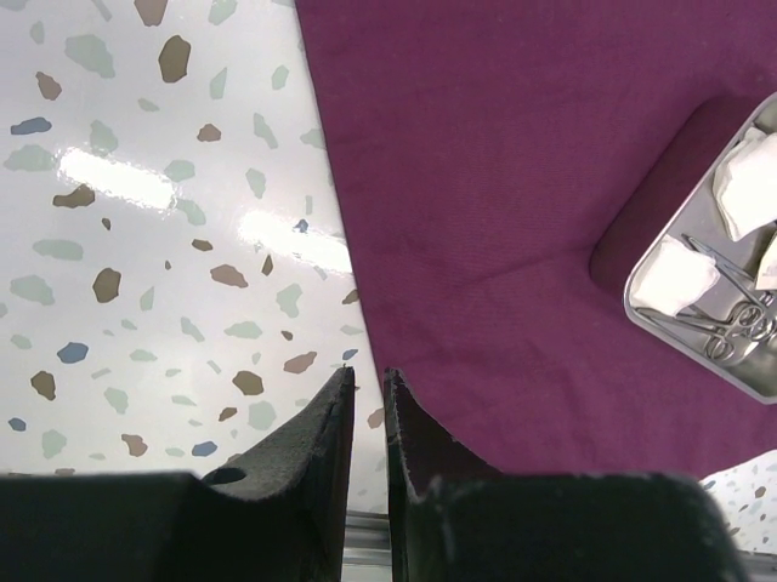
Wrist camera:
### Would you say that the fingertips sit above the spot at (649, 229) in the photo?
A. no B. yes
A

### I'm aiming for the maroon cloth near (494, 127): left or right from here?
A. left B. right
B

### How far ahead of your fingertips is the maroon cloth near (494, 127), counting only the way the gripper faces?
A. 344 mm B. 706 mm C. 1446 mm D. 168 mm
D

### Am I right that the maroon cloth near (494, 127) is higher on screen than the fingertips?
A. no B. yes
B

